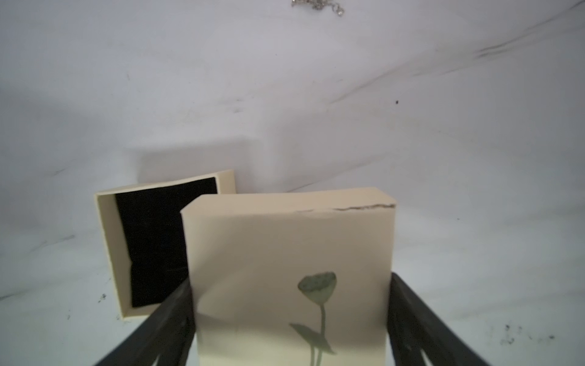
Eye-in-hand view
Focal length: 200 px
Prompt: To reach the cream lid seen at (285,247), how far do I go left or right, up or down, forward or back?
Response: Left 1 millimetre / up 29 millimetres / back 3 millimetres

